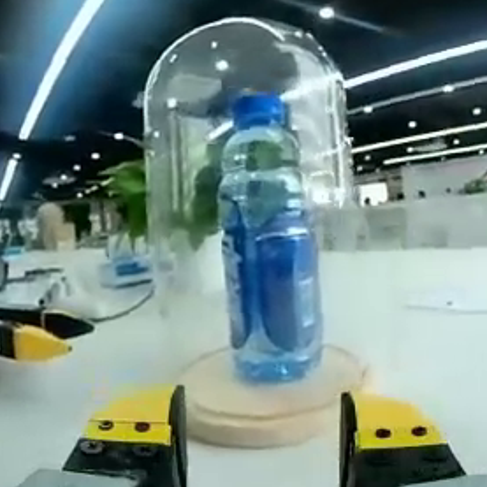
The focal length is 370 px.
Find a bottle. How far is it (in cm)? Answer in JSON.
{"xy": [271, 261], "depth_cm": 24.5}
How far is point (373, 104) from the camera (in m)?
4.652
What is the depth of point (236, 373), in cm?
26.6
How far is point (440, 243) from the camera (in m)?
1.099
